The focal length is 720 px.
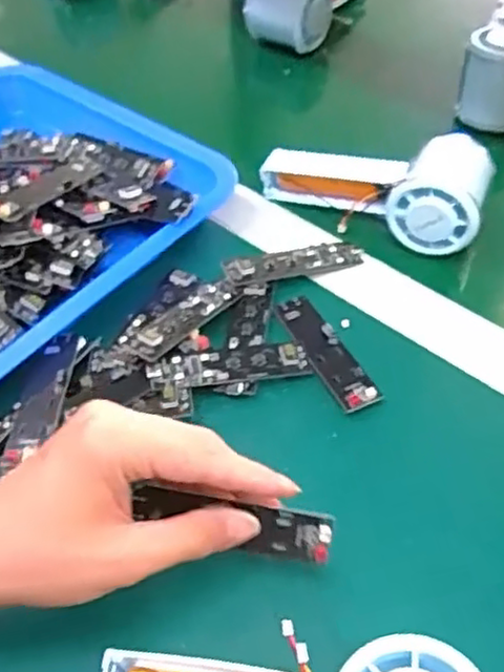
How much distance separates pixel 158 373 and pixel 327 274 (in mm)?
139

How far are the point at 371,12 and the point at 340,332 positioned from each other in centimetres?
46.8

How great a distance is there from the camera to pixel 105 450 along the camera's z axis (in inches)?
10.93

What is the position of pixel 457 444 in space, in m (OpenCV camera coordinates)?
(0.109, 0.059, 0.387)

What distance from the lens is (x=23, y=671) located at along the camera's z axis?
0.32 m

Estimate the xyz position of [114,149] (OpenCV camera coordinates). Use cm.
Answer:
(-9.8, -13.2, 52.1)

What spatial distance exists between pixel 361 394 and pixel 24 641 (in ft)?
0.70

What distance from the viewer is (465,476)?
0.37 m

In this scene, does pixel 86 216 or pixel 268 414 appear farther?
pixel 86 216

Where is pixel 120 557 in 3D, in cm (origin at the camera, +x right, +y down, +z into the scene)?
(-5.2, 8.7, 27.6)

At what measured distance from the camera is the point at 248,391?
408 millimetres

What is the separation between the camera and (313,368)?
417mm

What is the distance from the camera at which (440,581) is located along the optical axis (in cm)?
33.8

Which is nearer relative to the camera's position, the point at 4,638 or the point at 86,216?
the point at 4,638

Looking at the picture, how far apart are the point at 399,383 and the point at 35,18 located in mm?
862

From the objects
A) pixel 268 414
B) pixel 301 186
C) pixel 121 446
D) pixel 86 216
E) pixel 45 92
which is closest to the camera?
pixel 121 446

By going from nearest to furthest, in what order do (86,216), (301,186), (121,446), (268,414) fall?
(121,446) < (268,414) < (86,216) < (301,186)

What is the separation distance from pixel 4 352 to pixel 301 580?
201 millimetres

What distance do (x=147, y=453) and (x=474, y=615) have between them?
0.17 meters

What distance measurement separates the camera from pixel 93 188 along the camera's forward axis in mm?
494

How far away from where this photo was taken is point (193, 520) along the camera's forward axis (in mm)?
300

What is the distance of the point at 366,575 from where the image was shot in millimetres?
343
